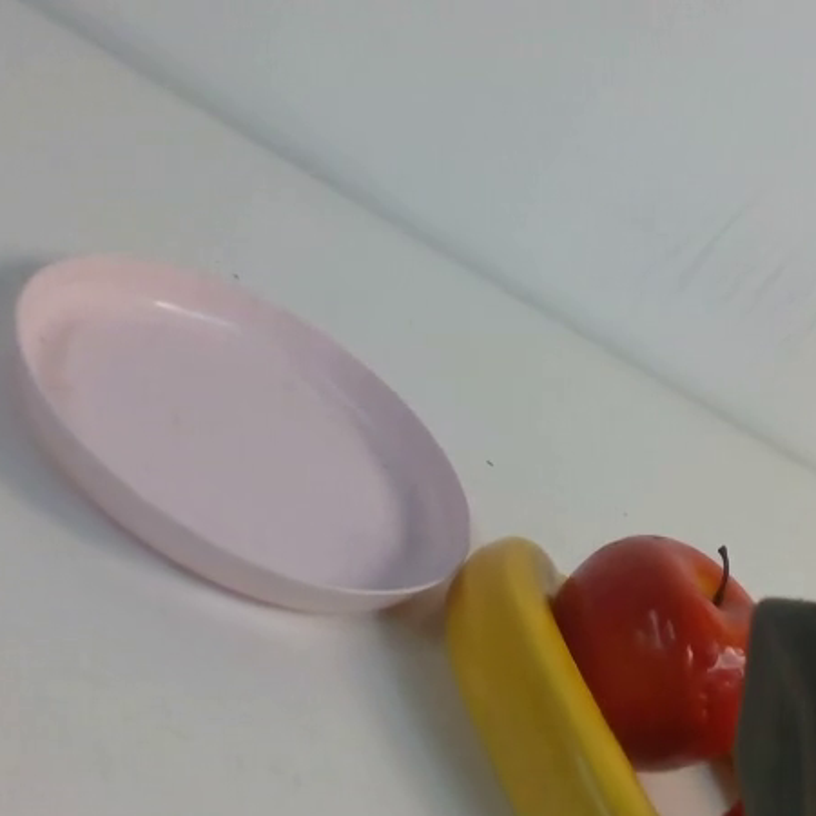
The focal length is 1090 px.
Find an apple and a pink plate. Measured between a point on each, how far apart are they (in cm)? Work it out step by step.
Apple: at (653, 644), depth ≈ 34.9 cm
Pink plate: at (236, 427), depth ≈ 42.2 cm
Difference in the image plane ≈ 16.1 cm
Depth difference = 42.2 - 34.9 = 7.3 cm
Straight-line distance = √(difference in the image plane² + depth difference²) = √(16.1² + 7.3²) = 17.7 cm
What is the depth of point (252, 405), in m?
0.443
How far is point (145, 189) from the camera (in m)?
0.563
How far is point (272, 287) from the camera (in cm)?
55.4
